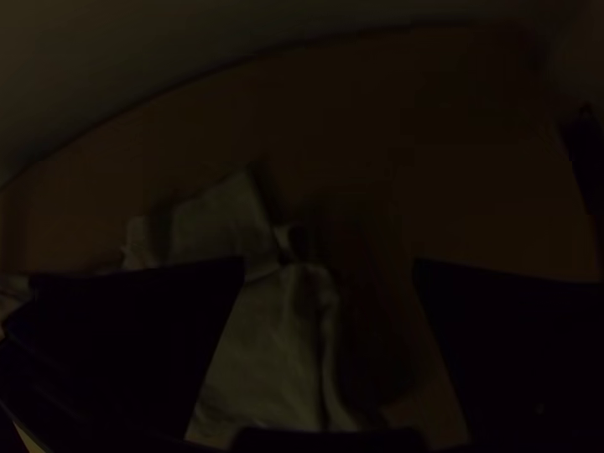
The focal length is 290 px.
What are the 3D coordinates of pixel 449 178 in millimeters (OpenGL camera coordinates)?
(125, 39, -221)

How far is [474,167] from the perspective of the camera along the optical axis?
0.718ft

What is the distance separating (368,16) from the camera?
25.6 cm

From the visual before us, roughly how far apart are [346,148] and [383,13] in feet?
0.604

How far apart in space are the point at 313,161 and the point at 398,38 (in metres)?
0.167

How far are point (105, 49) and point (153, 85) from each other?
8.8 centimetres

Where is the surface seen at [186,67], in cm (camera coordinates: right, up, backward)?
(-14.1, 18.0, -28.1)

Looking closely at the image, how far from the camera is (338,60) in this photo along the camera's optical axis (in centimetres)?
24.7

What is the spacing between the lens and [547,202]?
0.204 metres

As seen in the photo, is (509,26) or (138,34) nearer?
(138,34)

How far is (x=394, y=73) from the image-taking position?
0.781 ft

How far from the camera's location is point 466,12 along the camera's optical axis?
0.249 m

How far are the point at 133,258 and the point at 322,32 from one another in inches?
12.44

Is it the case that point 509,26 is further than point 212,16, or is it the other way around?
point 509,26

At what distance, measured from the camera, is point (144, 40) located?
0.222m

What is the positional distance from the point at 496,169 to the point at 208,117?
27.9 cm

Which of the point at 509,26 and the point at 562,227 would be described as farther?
the point at 509,26

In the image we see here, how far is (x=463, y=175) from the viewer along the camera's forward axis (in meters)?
0.220

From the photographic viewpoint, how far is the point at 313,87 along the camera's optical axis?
24.7cm

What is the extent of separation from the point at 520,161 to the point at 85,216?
0.470 m

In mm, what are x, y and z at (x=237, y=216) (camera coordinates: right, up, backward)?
(-54, 8, -241)
